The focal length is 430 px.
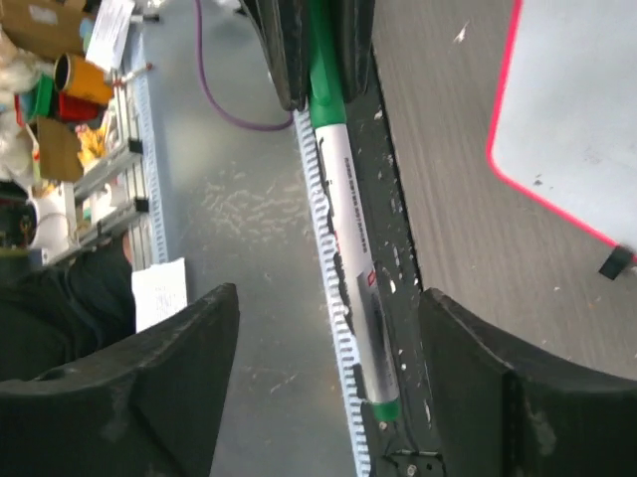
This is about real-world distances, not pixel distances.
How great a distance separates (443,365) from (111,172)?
89.5 centimetres

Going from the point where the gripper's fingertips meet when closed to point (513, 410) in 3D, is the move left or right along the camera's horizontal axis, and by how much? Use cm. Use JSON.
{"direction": "right", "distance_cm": 2.9}

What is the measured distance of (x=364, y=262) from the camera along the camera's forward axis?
135 mm

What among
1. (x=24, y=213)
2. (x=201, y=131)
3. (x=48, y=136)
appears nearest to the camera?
(x=201, y=131)

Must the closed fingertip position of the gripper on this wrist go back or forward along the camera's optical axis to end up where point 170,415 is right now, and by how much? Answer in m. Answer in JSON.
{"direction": "back", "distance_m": 0.060}

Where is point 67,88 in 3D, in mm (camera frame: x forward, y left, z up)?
(2450, 1396, 833)

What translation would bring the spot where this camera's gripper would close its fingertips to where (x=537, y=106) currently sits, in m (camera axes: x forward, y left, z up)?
(0.153, -0.154, 0.115)

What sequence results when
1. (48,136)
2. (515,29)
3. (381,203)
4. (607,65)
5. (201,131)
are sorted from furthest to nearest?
(48,136) > (201,131) > (381,203) > (515,29) > (607,65)

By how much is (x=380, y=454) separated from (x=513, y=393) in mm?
467

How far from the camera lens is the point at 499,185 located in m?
0.407

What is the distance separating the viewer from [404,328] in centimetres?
46.8

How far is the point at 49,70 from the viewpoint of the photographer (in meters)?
2.531

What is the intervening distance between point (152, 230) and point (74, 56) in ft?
7.222

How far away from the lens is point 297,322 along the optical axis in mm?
568

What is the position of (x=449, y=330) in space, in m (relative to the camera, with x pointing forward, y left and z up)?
(0.109, -0.034, -0.024)

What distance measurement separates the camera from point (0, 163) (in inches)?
102.27

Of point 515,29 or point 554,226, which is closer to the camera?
point 515,29

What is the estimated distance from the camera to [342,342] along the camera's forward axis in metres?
0.519

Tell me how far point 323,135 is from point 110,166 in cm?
84.5

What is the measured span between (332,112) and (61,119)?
9.477 feet

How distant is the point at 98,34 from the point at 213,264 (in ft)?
1.952

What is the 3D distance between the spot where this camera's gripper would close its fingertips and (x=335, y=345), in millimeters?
392

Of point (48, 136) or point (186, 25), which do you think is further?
point (48, 136)

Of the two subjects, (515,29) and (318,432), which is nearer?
(515,29)

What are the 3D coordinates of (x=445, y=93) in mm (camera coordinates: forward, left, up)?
(445, -133, 151)

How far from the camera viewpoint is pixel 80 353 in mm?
975

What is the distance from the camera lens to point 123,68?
2.894ft
